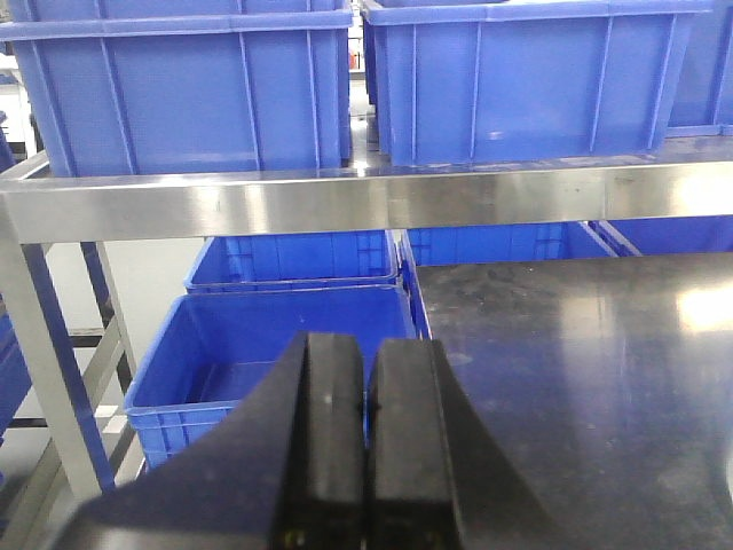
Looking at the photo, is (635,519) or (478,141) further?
(478,141)

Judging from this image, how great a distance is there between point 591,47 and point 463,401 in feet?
1.947

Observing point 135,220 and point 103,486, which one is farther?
point 103,486

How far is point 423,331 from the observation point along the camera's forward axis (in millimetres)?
566

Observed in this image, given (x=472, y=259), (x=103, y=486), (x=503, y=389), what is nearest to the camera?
(x=503, y=389)

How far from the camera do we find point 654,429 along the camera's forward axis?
384 mm

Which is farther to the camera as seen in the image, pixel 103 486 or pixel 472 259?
pixel 472 259

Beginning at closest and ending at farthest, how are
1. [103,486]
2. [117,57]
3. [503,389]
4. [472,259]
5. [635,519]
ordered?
[635,519] < [503,389] < [117,57] < [103,486] < [472,259]

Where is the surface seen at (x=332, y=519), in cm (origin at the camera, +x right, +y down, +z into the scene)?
(-0.3, 3.7, 7.8)

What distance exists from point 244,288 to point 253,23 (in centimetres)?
60.8

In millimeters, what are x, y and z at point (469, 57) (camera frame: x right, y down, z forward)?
(121, -199, 590)

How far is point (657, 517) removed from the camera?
1.063ft

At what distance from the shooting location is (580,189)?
0.581m

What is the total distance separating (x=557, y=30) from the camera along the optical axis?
58.3 cm

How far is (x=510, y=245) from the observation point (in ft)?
4.313

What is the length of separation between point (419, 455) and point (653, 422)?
0.377 m

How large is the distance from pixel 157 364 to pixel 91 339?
622mm

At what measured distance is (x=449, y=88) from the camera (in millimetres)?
603

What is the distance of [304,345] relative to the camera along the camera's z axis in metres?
0.113

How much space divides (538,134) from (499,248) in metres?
0.708

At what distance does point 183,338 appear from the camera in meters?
1.014

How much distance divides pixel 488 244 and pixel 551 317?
80.6 cm

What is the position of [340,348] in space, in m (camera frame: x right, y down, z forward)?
(-0.002, 0.020, 0.113)
